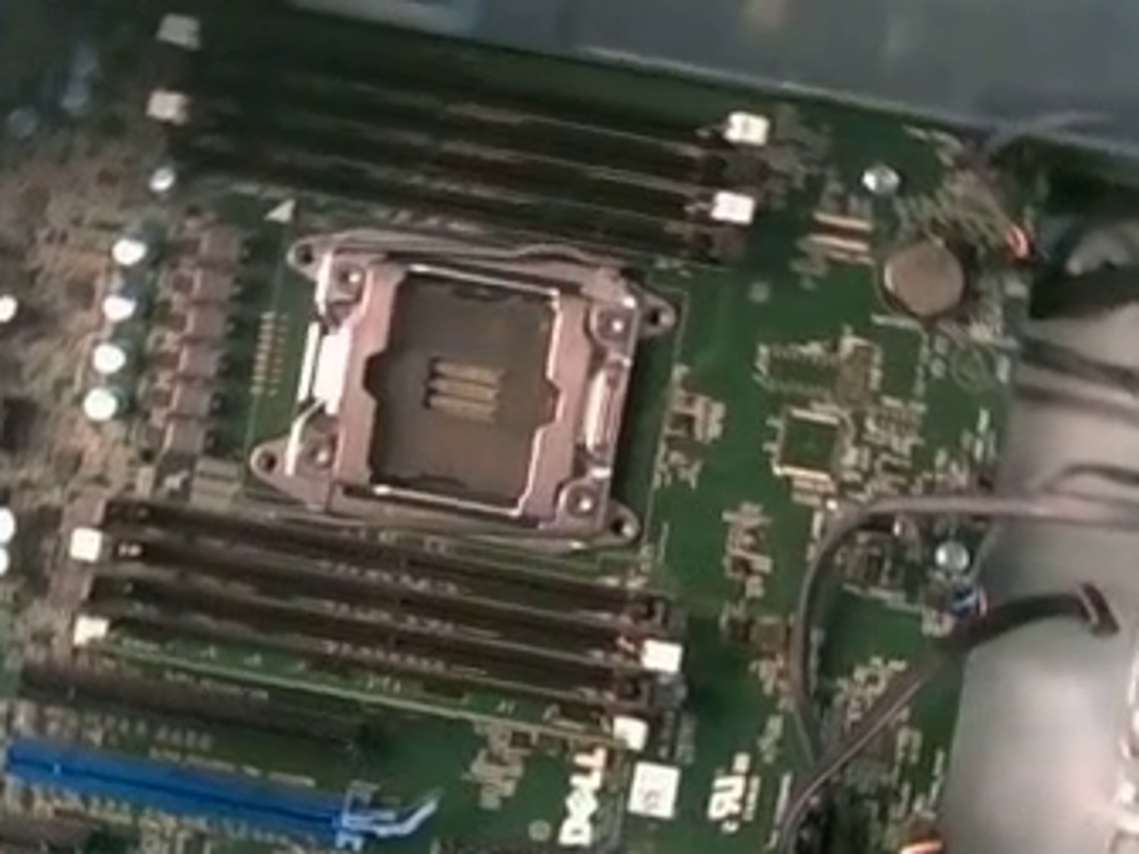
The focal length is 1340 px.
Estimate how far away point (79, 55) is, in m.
0.354
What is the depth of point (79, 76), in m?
0.355
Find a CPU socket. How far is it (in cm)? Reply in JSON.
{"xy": [469, 367], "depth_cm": 35.2}
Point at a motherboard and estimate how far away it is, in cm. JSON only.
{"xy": [394, 401], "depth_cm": 35.1}
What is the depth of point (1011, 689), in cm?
36.4
